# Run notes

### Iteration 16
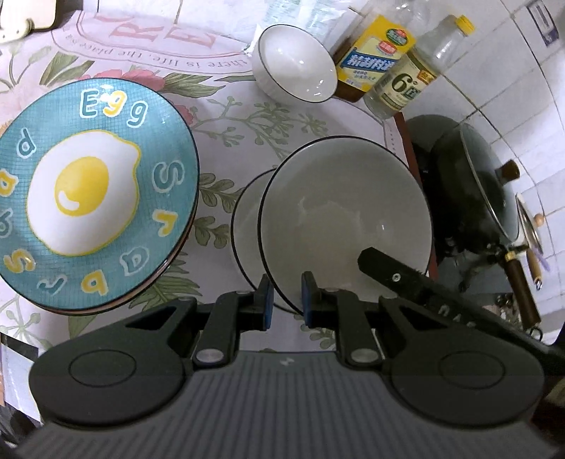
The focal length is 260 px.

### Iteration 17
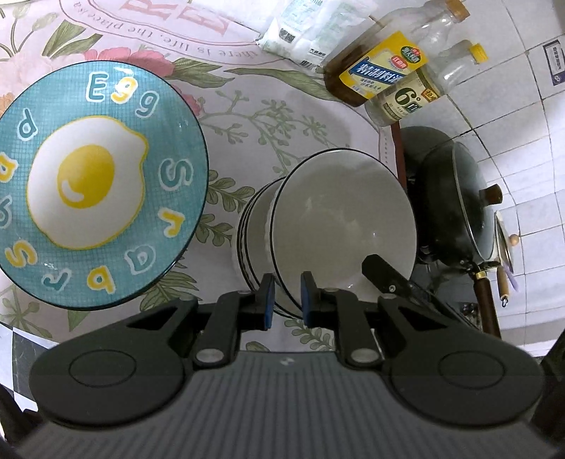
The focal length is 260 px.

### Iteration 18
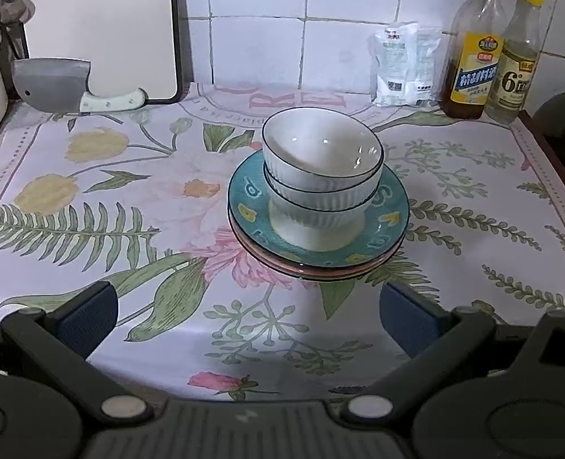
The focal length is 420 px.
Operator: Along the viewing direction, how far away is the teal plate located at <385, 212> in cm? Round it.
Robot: 48
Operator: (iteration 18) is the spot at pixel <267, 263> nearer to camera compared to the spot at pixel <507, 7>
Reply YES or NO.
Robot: YES
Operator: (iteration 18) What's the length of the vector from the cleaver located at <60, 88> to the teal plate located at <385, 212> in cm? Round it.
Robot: 55
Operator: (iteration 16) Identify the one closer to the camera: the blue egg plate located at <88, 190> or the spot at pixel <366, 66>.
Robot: blue egg plate located at <88, 190>
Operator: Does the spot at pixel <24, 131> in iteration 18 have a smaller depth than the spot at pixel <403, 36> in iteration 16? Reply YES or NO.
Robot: NO
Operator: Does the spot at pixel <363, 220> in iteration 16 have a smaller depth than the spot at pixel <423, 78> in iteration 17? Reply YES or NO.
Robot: YES
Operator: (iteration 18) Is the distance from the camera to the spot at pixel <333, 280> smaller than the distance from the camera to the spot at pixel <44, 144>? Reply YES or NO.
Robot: YES
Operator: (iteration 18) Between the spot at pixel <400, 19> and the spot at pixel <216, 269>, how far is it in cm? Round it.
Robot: 49
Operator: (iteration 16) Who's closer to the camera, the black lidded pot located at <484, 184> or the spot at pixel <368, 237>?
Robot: spot at pixel <368, 237>
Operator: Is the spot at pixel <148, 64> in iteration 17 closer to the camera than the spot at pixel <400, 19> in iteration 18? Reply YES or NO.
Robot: YES
